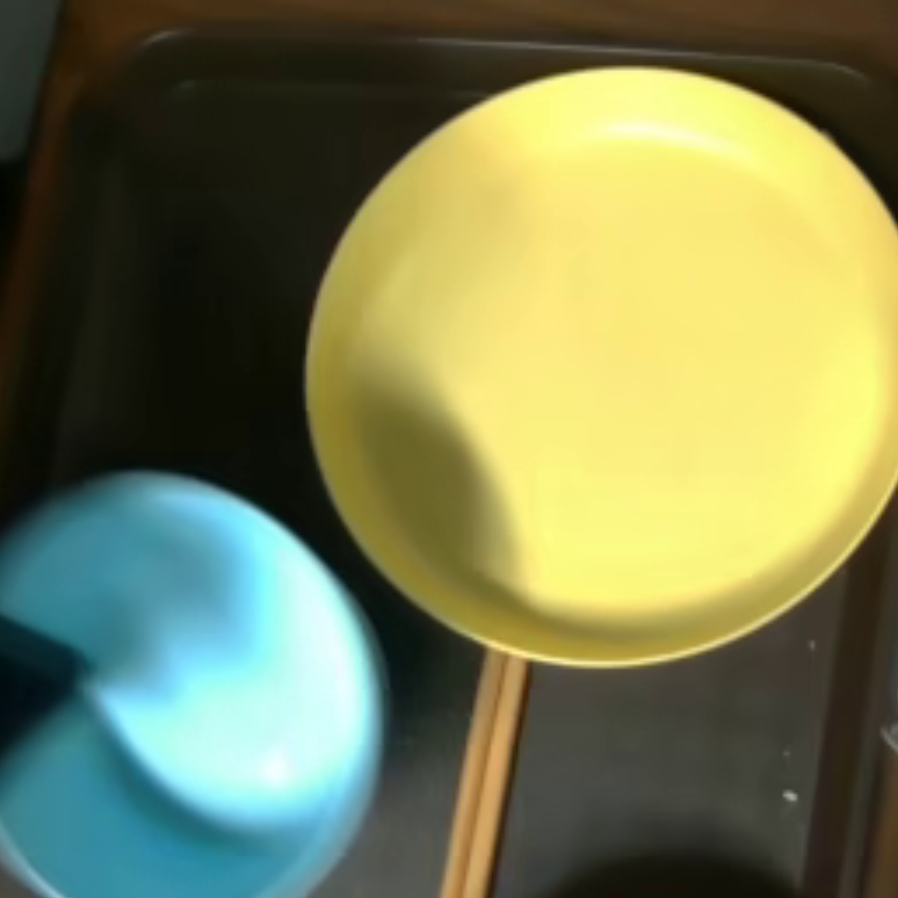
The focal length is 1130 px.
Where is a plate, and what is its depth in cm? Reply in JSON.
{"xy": [617, 346], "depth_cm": 36.0}
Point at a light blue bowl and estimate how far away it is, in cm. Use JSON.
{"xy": [168, 812], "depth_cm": 35.0}
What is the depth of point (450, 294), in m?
0.37
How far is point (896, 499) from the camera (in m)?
0.34
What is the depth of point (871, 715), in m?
0.33
